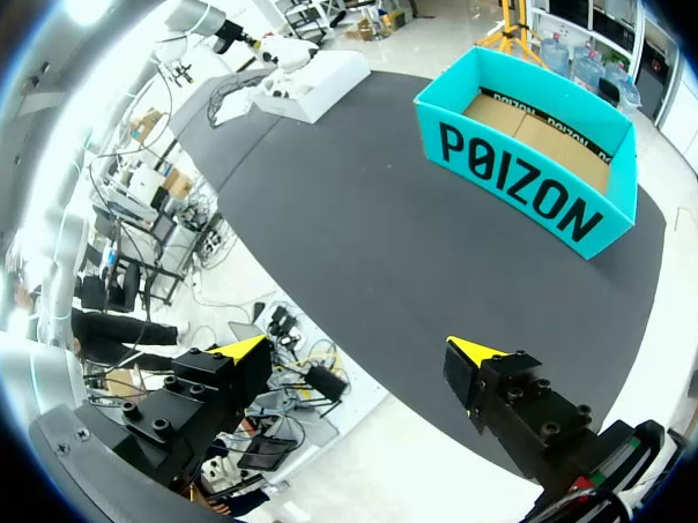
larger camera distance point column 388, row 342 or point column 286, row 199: point column 286, row 199
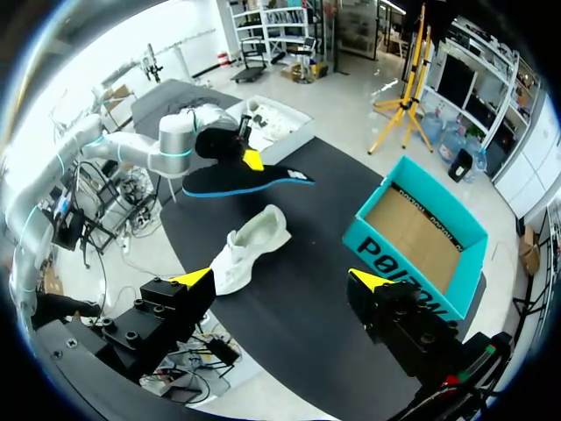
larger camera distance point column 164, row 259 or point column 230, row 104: point column 164, row 259
